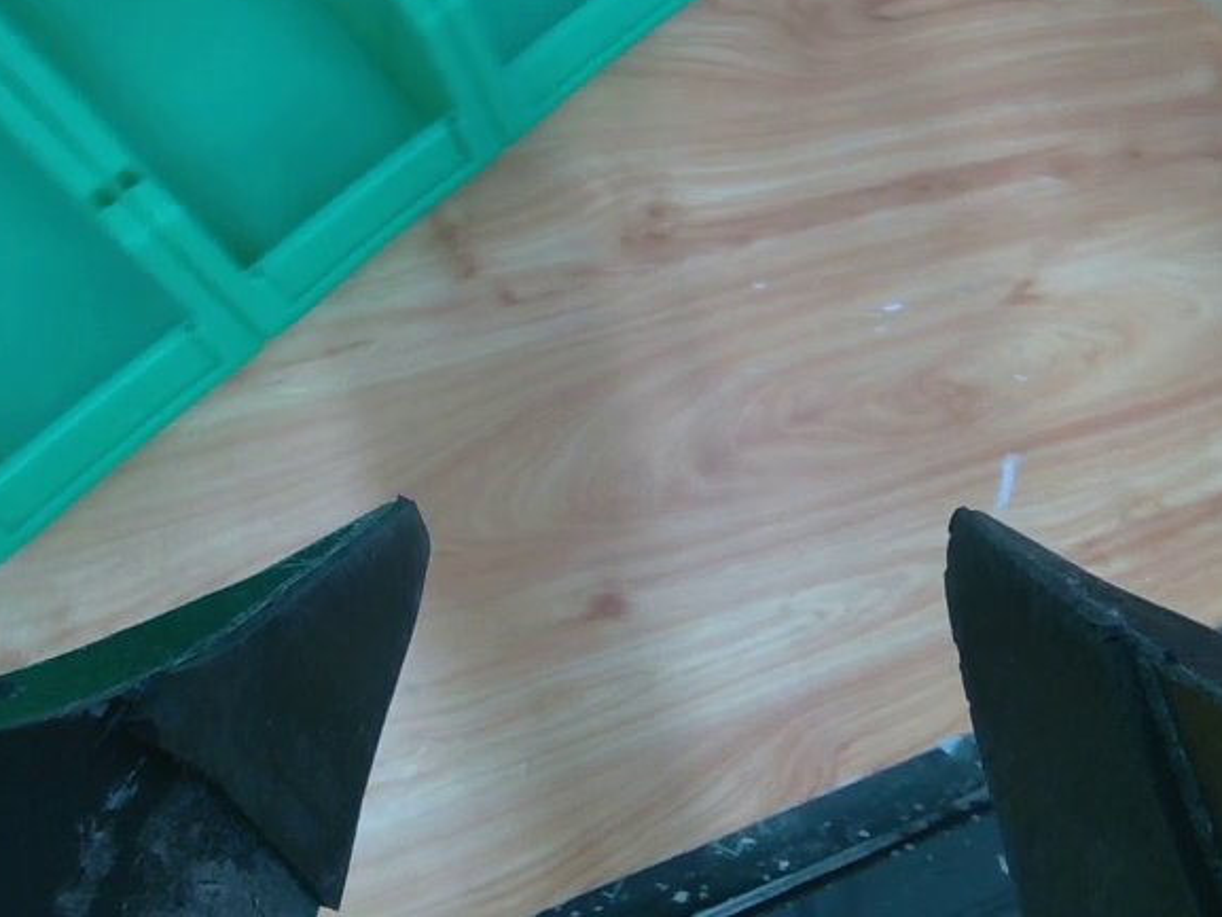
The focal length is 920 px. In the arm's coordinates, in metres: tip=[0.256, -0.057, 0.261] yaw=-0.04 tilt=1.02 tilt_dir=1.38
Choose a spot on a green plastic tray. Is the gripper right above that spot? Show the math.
Green plastic tray: at (231, 314)
Spot straight below the gripper: (530, 516)
Gap right in the picture ≈ -0.113 m
Gap up in the picture ≈ 0.071 m
Picture right, in the arm's axes = (cos(yaw), sin(yaw)) = (cos(-0.04), sin(-0.04)) = (0.999, -0.040)
Picture up, in the arm's axes = (-sin(yaw), cos(yaw)) = (0.040, 0.999)
Move = gap right × picture right + gap up × picture up = -0.113 × (0.999, -0.040) + 0.071 × (0.040, 0.999) = (-0.110, 0.075) m
New position = tip + move = (0.256, -0.057) + (-0.110, 0.075) = (0.146, 0.018) m
Distance to move = √((-0.110)² + 0.075²) = 0.133 m
Lined up (within 0.02 m)? 0.133 ≥ 0.02, so no
